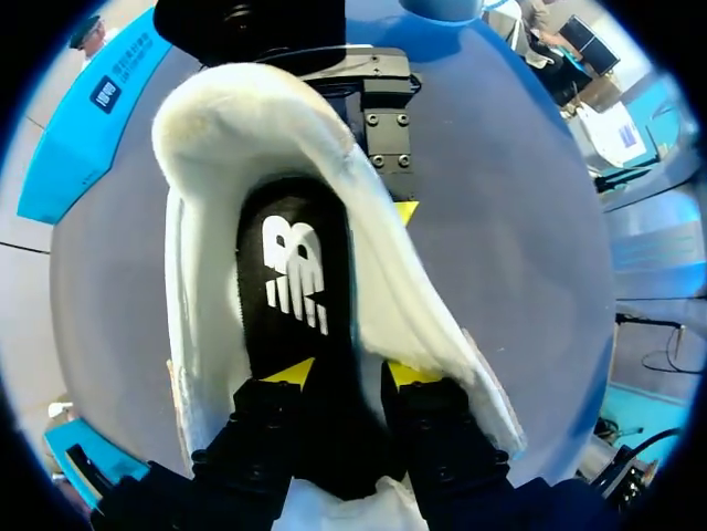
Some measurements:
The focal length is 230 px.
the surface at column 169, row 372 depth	6 inches
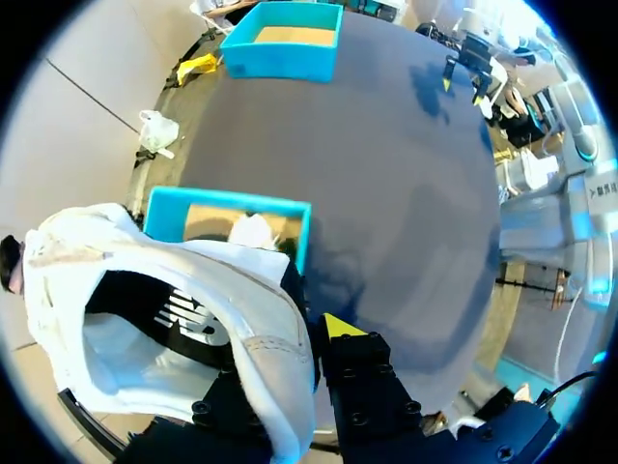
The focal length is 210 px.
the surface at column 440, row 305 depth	17 inches
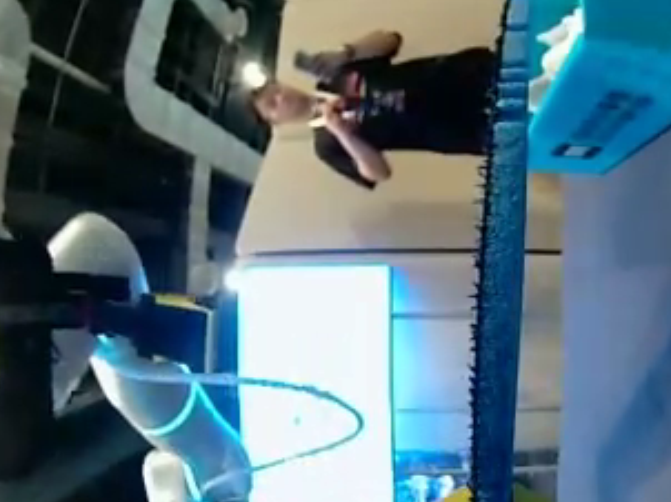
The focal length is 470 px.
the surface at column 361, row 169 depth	76 inches
